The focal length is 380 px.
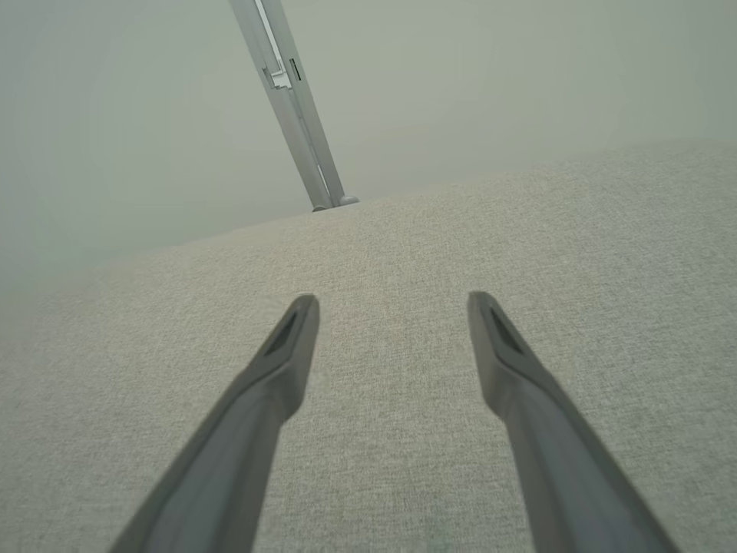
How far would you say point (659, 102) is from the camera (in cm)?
64.5

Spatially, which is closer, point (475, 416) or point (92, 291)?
point (475, 416)

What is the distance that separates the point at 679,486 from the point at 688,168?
305 millimetres

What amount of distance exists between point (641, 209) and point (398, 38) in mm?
503

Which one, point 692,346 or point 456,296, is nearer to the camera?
point 692,346

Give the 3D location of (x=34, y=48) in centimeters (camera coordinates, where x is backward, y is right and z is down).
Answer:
(-63.6, -57.7, -39.6)

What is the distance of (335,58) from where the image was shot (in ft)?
2.113

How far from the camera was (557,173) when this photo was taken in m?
0.380

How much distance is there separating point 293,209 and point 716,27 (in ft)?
2.669

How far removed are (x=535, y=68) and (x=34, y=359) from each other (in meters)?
0.789

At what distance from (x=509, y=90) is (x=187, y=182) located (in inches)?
25.45

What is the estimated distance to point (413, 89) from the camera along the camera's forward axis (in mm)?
665

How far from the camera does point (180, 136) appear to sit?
0.724 meters

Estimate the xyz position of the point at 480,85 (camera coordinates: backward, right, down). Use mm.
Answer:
(-653, 197, -336)

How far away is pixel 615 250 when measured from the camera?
25.9 centimetres

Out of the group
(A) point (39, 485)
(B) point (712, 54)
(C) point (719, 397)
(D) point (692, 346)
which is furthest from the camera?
(B) point (712, 54)

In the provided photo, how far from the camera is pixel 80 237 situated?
87.3cm

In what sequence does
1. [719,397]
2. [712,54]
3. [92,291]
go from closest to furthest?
[719,397] → [92,291] → [712,54]

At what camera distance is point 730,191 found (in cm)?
28.4

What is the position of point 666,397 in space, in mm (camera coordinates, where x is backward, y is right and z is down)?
(-174, 143, 58)

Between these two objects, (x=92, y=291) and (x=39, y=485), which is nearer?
(x=39, y=485)

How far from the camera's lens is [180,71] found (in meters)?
0.656

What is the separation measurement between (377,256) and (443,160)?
48.5 cm
